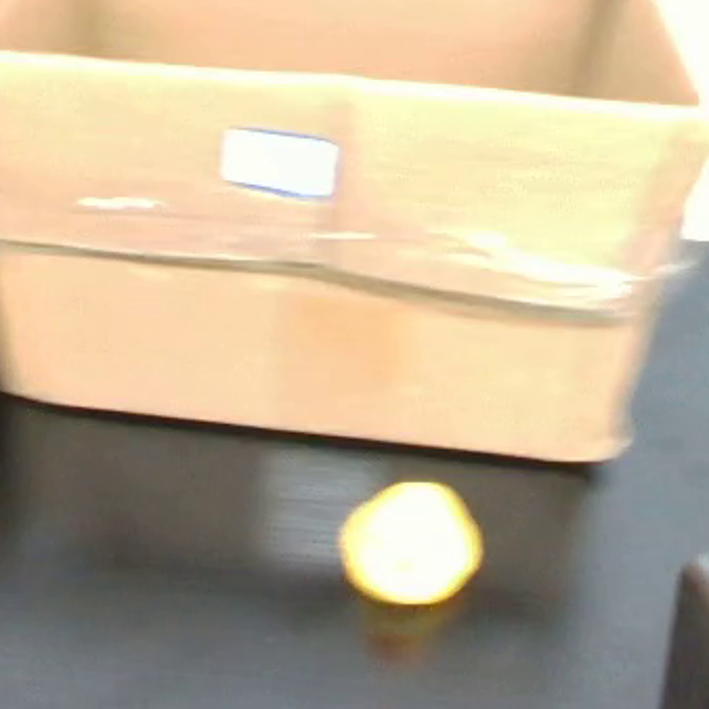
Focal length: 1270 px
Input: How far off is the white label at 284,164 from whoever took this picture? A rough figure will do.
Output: 47 cm.
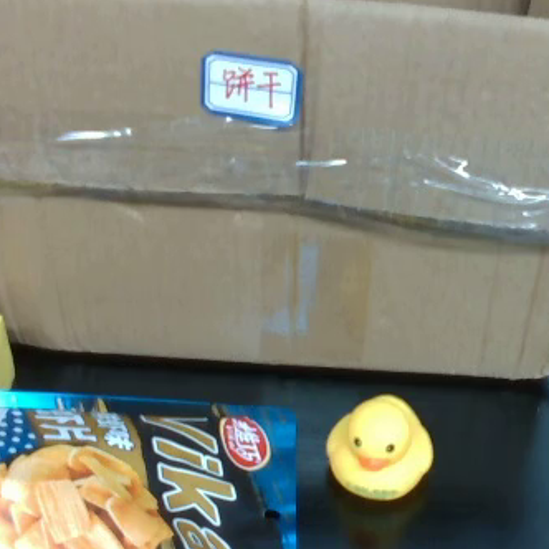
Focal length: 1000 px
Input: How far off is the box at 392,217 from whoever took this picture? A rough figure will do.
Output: 44 cm.
